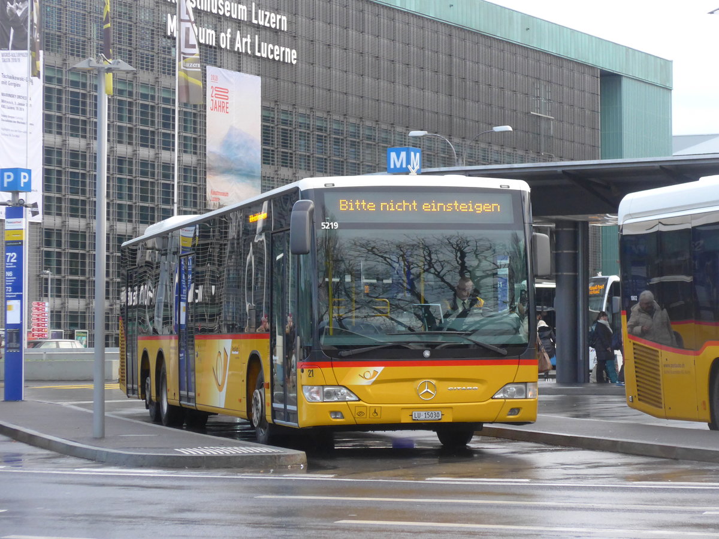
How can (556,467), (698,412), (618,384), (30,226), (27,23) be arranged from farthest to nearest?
(30,226), (27,23), (618,384), (698,412), (556,467)

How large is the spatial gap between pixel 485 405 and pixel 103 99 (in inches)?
237

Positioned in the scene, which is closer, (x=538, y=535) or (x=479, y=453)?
(x=538, y=535)

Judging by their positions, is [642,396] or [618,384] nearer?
[642,396]

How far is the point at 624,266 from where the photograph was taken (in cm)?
1705

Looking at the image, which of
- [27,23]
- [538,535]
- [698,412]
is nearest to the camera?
[538,535]

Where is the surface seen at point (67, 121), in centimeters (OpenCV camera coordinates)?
(-1738, -879, 7488)

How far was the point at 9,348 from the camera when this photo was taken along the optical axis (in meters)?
25.2

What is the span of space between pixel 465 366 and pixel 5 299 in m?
14.5

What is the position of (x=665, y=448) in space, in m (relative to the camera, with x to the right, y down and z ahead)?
(3.26, 1.91, 13.38)

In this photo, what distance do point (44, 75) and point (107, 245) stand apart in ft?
35.5

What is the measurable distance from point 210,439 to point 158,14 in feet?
221

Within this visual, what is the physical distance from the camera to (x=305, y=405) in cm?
1314

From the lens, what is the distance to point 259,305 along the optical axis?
584 inches

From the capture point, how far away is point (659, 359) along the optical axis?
15.9 metres

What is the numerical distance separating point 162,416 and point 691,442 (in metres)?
9.15

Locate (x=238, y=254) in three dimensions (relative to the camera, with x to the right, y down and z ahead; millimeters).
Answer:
(-1516, -192, 15805)

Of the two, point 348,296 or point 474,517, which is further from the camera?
point 348,296

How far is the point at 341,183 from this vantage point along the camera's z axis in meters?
13.5

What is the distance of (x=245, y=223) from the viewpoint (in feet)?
51.2

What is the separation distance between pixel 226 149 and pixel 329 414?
49188 millimetres

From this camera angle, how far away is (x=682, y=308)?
1540cm

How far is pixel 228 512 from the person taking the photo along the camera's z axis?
887 cm
